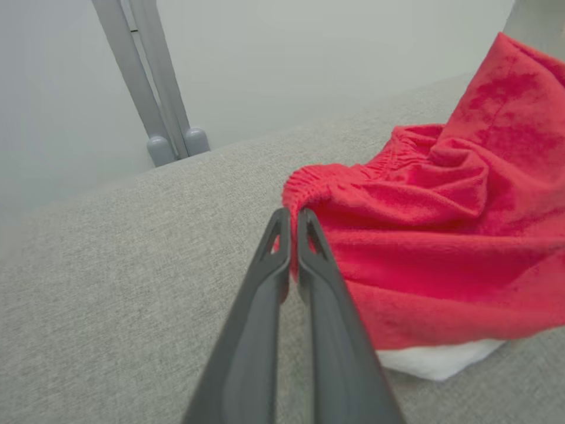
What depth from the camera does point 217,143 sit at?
595 mm

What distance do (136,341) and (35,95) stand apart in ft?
1.482

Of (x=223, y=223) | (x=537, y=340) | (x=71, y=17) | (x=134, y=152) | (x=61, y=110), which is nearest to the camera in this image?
(x=537, y=340)

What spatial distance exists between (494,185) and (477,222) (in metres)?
0.021

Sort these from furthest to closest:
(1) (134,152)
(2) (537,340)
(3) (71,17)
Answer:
(1) (134,152) → (3) (71,17) → (2) (537,340)

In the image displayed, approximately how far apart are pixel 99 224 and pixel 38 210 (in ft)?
0.233

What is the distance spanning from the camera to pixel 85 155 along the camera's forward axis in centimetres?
49.5

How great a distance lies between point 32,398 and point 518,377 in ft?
0.769

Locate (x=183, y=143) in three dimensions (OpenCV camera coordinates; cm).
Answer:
(-19.4, -13.6, 56.5)

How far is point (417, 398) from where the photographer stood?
0.131m

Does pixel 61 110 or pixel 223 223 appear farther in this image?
pixel 61 110

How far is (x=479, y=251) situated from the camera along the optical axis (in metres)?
0.119

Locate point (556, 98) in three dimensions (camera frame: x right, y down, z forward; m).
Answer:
(0.145, -0.060, 0.144)

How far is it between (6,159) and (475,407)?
634mm

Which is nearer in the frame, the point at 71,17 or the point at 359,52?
the point at 71,17

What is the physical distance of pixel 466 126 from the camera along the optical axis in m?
0.177

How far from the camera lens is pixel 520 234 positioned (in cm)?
12.9

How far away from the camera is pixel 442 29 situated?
2.252 ft

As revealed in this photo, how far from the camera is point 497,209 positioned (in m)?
0.136

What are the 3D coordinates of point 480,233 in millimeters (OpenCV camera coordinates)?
(95, 10, 137)

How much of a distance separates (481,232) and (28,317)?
24.9 centimetres

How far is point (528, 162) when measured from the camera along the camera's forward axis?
144mm

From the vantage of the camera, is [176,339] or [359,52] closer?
[176,339]
